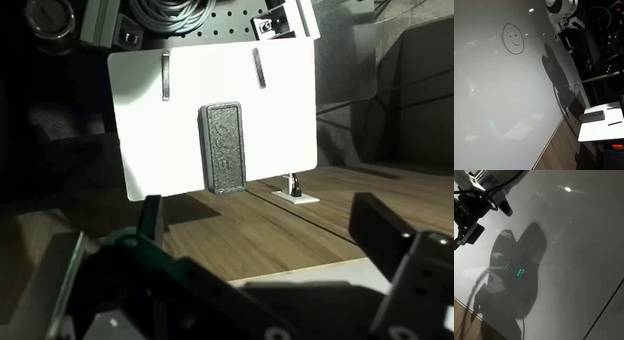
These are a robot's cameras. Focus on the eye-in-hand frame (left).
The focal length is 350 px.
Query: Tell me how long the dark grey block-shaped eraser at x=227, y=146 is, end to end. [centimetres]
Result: Approximately 12.7 cm.
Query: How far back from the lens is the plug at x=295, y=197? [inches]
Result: Approximately 42.8 in.
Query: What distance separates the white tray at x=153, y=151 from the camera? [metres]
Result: Approximately 0.475 m.
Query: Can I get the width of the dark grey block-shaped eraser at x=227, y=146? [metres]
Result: Approximately 0.061 m.
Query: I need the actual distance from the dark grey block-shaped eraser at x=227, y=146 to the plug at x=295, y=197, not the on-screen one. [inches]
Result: Approximately 26.3 in.
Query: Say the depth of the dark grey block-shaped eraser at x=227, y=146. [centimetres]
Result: Approximately 48.7 cm.
